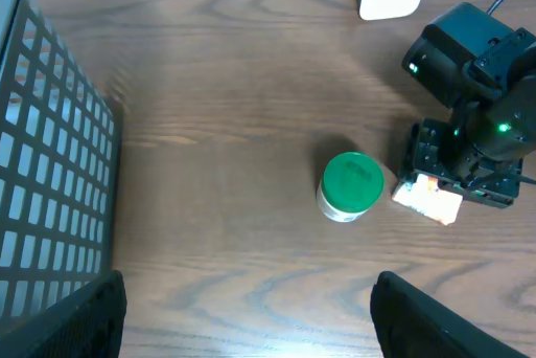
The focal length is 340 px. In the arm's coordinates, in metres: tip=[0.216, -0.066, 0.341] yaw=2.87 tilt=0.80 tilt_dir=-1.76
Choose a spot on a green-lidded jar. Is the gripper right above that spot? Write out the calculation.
Green-lidded jar: pixel (351, 186)
Going straight down, the gripper lands at: (267, 291)
Error right in the image ≈ 0.095 m
Error up in the image ≈ 0.110 m
Image right, in the arm's axes = (cos(yaw), sin(yaw)) = (cos(2.87), sin(2.87)) = (-0.963, 0.268)
Image up, in the arm's axes = (-sin(yaw), cos(yaw)) = (-0.268, -0.963)
Move = error right × image right + error up × image up = 0.095 × (-0.963, 0.268) + 0.110 × (-0.268, -0.963) = (-0.121, -0.080) m
Goal = tip + move = (0.216, -0.066) + (-0.121, -0.080) = (0.095, -0.146) m
Distance to move = √((-0.121)² + (-0.080)²) = 0.145 m
Lined up (within 0.02 m)? 0.145 ≥ 0.02, so no
